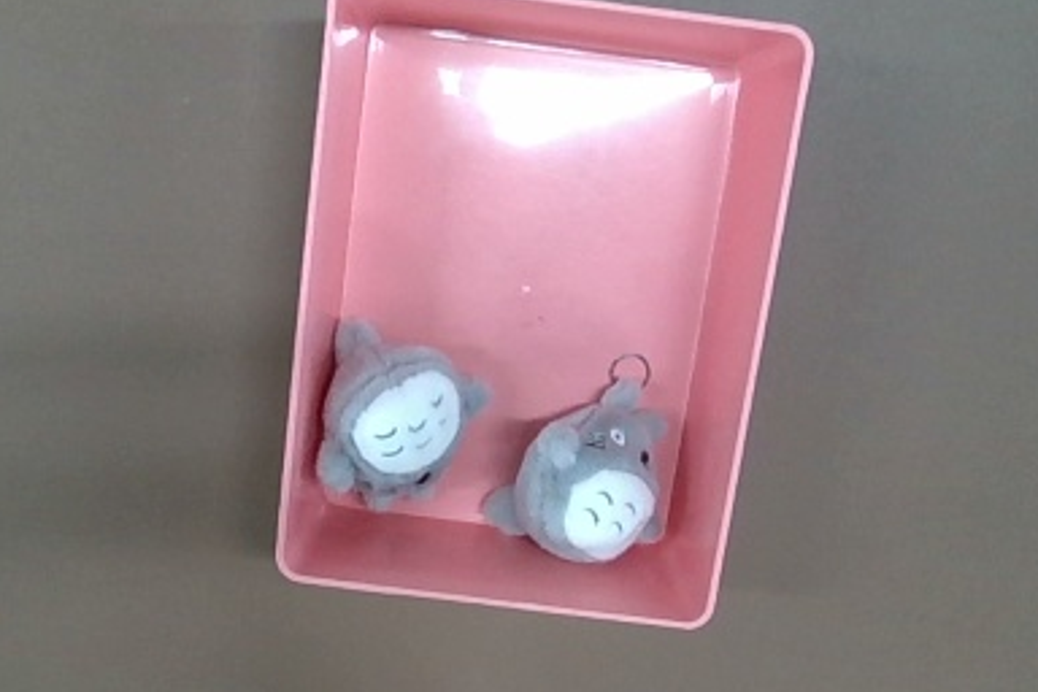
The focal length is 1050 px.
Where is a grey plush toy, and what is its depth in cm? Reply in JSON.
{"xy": [401, 406], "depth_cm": 58.9}
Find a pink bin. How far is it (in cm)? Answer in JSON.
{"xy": [550, 177], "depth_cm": 62.4}
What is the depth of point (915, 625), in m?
0.677
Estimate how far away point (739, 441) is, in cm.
56.3
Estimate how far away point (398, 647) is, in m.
0.691
